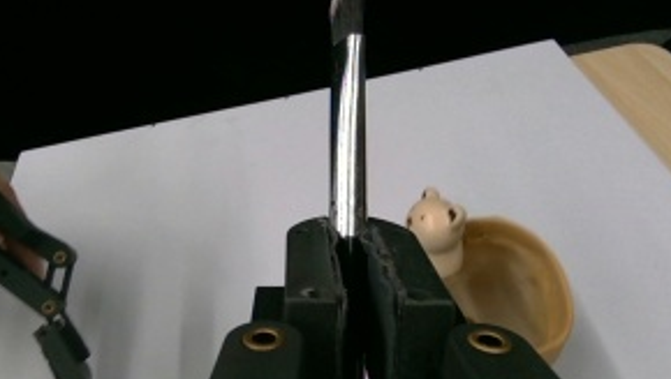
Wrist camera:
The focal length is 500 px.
### Assess if the cup at (500, 280) is at a larger distance from the camera than the point at (278, 343). Return a boolean.
true

### Assess if the point at (89, 248) is at a larger distance from the camera than the point at (450, 121). Return a boolean.
false

### Assess if the point at (352, 223) is at a larger distance from the camera than the point at (204, 377). Return a boolean.
false

### How far is the point at (565, 331) from where the picture was taken, in mm?
212 mm

### distance the point at (547, 292) and the point at (352, 223)
Give it in mm.
178 mm

### I'd like to know the distance between the cup at (500, 280) and the point at (565, 331). Give it in mm.
59 mm

### Work out how far the point at (450, 121) is from the point at (89, 248). Give it in mm.
304 mm

### Say the depth of the point at (547, 292). Give it in mm.
244 mm

